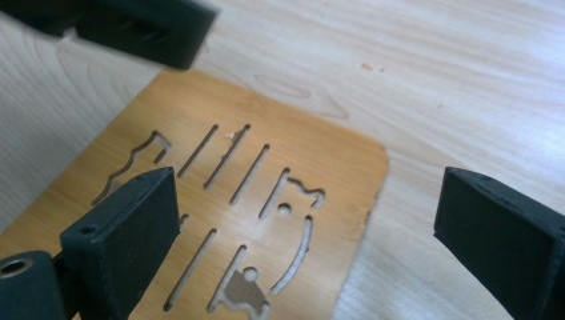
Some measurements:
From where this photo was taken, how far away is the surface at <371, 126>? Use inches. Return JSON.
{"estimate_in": 6.2}
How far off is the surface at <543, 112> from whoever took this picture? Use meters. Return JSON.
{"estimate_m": 0.163}
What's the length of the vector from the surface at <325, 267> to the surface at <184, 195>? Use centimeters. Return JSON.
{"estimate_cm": 7.2}
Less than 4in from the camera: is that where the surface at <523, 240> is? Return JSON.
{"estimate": true}
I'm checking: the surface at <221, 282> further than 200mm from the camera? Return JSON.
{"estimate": false}
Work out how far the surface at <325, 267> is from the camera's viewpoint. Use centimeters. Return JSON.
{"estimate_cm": 12.2}
